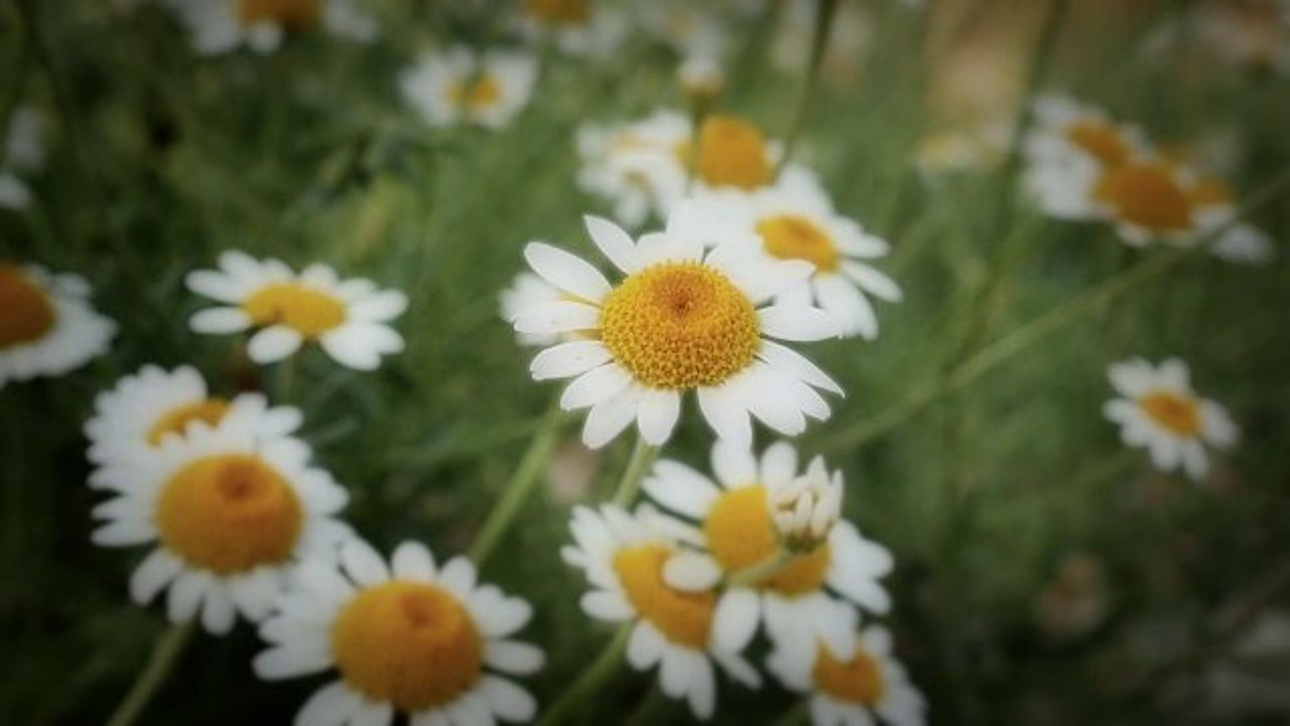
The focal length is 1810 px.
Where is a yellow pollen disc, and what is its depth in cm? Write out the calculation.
Pixel: (680, 325)
Edges: (601, 317), (760, 335)
Size in pixels = √((760 - 601)² + (335 - 317)²) = 160 px
True size ≈ 1.2 cm
Depth = focal length · true size / size in pixels = 1810 · 1.2 / 160 = 13.6 cm
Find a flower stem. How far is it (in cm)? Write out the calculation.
Pixel: (519, 487)
Edges: (476, 565), (559, 406)
Size in pixels = √((559 - 476)² + (565 - 406)²) = 179 px
True size ≈ 1.6 cm
Depth = focal length · true size / size in pixels = 1810 · 1.6 / 179 = 16.2 cm
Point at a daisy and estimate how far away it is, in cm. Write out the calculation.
Pixel: (680, 333)
Edges: (523, 313), (841, 390)
Size in pixels = √((841 - 523)² + (390 - 313)²) = 327 px
True size ≈ 2.4 cm
Depth = focal length · true size / size in pixels = 1810 · 2.4 / 327 = 13.3 cm
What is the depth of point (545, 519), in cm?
18.7
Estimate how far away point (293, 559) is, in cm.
14.0
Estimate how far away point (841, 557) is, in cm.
14.5
